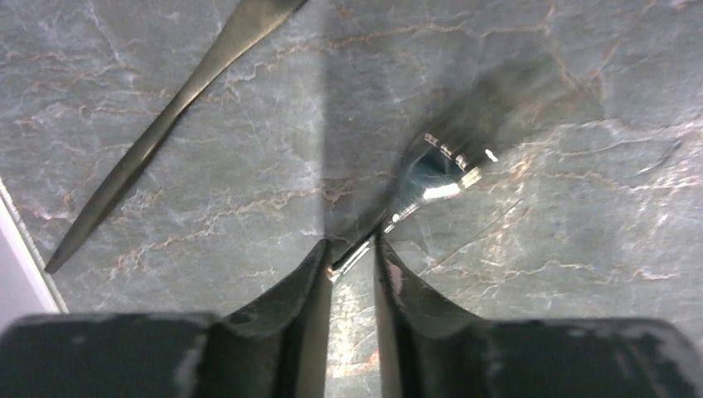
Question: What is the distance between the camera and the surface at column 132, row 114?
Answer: 13.4 centimetres

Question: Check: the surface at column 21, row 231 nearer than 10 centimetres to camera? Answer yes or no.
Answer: no

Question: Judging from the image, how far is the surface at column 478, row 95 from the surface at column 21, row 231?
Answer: 21.6 centimetres

